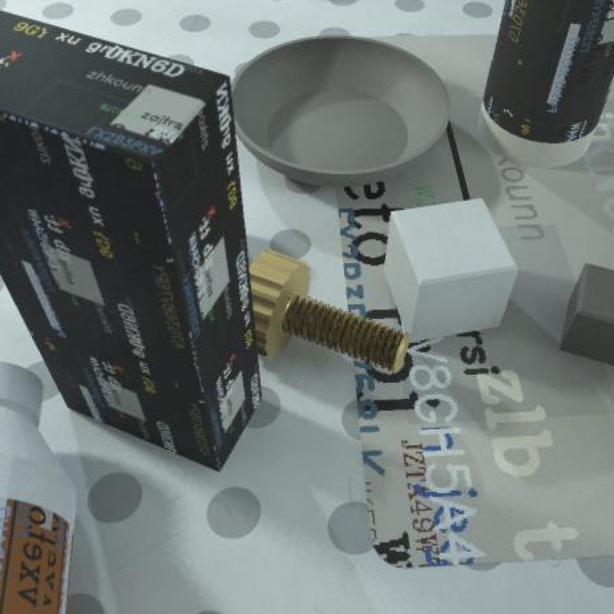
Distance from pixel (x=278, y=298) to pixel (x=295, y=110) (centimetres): 15.0
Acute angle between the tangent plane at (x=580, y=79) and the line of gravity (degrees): 0
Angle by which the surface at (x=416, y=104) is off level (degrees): 41
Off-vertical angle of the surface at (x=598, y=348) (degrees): 0
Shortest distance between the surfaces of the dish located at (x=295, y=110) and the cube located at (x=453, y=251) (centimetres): 3.8
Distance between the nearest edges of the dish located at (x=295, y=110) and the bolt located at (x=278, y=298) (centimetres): 5.1
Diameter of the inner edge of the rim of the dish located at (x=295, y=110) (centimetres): 10.0
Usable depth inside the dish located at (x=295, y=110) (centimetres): 2.0
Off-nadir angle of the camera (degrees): 38
